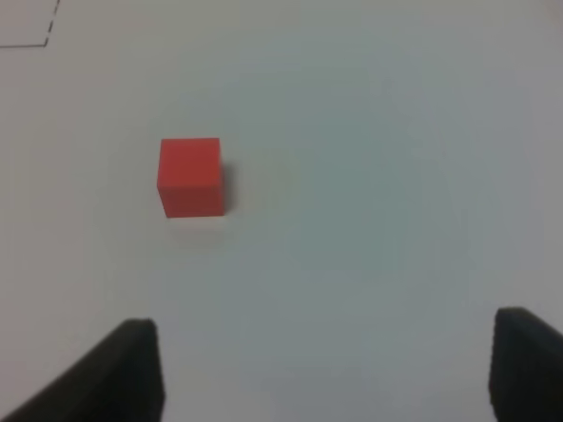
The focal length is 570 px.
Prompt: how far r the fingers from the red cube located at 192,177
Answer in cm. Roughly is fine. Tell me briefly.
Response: Roughly 28cm.

